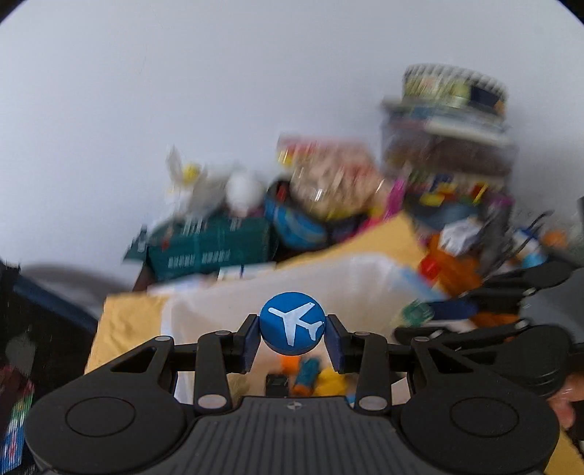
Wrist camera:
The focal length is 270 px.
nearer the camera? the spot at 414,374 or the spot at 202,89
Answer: the spot at 414,374
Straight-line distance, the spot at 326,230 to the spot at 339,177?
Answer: 0.109 m
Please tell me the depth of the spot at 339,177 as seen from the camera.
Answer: 0.518 m
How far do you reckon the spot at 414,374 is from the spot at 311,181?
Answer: 0.502 m
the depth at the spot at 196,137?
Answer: 0.559 m
